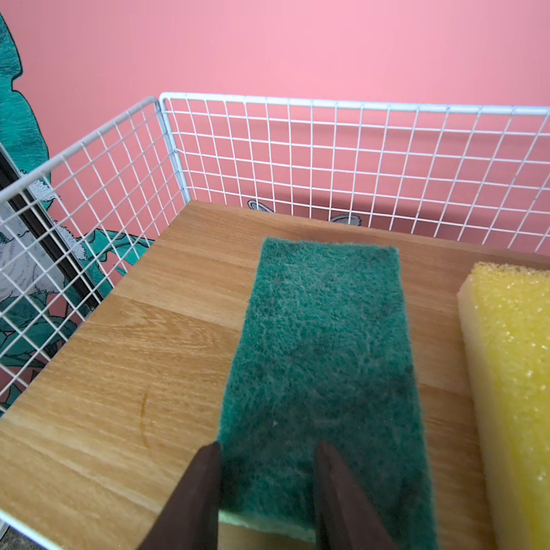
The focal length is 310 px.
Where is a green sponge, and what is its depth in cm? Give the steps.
Location: (321, 376)
Endpoints: (227, 384), (418, 399)
Apparent size = √((418 − 227)² + (399 − 384)²) = 192 px
Real size ≈ 6.5 cm
Depth = focal length × real size / apparent size = 310 × 6.5 / 192 = 10.5 cm
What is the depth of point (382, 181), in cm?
39.3
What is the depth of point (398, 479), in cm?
8.9
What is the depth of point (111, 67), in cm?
39.0
